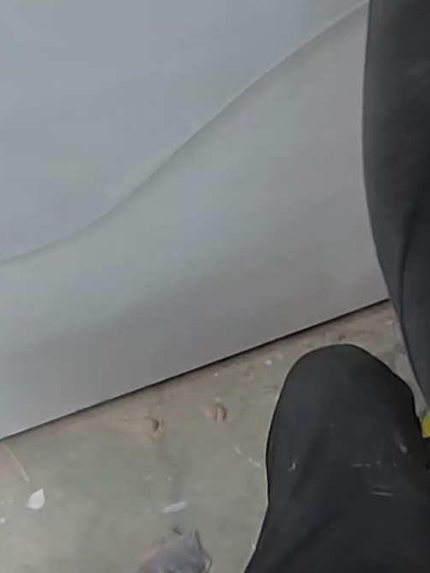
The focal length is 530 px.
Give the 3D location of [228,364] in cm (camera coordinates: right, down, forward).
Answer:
(2.4, 15.1, 101.2)

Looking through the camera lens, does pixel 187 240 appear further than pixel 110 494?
No

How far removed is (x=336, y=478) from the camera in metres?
0.497

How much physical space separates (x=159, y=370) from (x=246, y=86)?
1.748 ft

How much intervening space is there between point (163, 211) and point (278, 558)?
0.382 metres

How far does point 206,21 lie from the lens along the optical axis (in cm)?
45.3

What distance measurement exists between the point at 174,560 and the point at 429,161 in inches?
29.65

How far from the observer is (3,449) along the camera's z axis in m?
0.894

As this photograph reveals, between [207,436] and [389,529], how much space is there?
0.489 metres

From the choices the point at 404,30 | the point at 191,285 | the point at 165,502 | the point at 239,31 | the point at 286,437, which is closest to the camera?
the point at 404,30

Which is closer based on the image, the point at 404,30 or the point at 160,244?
the point at 404,30

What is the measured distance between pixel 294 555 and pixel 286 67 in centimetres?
45.0

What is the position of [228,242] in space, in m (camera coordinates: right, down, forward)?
(0.018, -0.061, 0.735)

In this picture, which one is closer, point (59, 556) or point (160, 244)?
point (160, 244)

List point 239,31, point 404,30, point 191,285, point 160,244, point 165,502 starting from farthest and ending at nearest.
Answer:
point 165,502, point 191,285, point 160,244, point 239,31, point 404,30

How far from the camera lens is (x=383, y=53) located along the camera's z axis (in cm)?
33.3

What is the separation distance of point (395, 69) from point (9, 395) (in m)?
0.724

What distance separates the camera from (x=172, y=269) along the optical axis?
2.400 ft

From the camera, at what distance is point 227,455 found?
0.913 meters

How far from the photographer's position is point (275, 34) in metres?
0.471

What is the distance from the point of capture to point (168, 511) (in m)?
0.868

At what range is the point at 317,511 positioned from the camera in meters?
0.489

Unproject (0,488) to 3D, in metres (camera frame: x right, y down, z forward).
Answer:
(-0.368, 0.346, 0.874)
